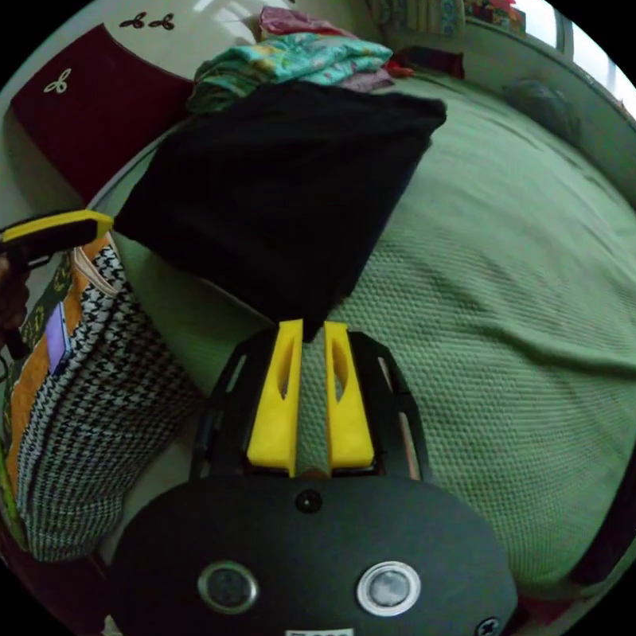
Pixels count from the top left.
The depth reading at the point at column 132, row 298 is 14.3 inches.
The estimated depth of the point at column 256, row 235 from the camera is 7.7 inches.
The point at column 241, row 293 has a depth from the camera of 8.1 inches.
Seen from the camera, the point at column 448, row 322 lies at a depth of 8.2 inches.
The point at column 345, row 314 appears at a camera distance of 9.1 inches.
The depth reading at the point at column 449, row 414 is 7.0 inches.
